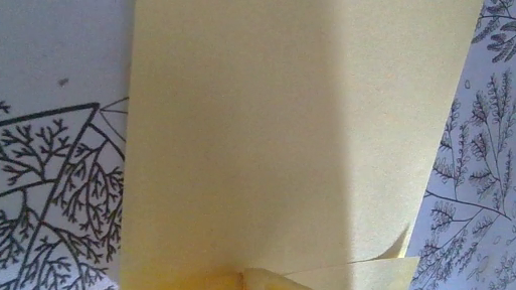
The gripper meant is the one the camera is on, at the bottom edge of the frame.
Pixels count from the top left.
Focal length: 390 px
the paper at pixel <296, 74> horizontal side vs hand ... right
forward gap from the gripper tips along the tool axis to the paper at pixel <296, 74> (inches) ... 0.7
